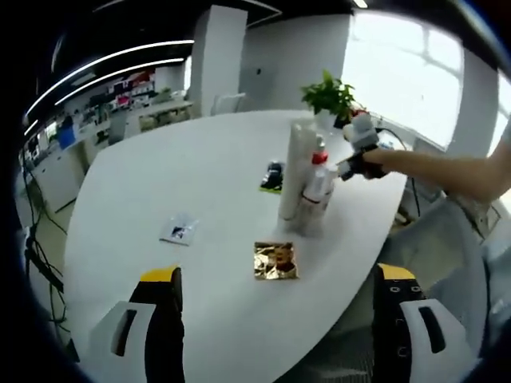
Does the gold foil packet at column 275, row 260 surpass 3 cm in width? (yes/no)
yes
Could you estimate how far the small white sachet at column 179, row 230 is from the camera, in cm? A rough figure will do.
26 cm
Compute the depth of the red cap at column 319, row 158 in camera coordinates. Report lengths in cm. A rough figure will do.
25 cm
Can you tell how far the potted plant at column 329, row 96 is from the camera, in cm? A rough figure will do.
84 cm
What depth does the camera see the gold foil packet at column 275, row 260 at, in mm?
241 mm
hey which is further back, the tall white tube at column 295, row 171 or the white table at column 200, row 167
the white table
